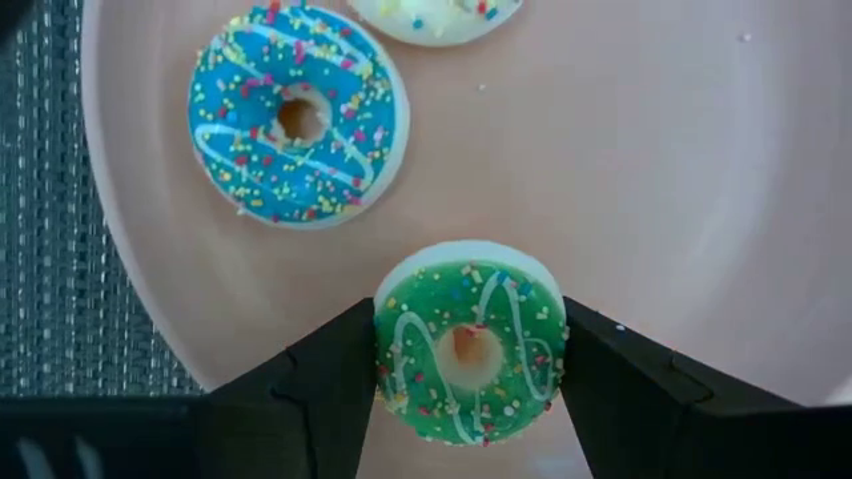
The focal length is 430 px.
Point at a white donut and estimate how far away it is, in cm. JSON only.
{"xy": [424, 21], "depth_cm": 8.3}
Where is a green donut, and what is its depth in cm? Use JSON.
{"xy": [471, 330], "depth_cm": 8.5}
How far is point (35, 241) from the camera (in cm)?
9.9
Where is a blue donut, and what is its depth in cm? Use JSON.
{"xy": [290, 53], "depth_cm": 7.8}
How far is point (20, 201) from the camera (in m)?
0.10
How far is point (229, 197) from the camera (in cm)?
8.2
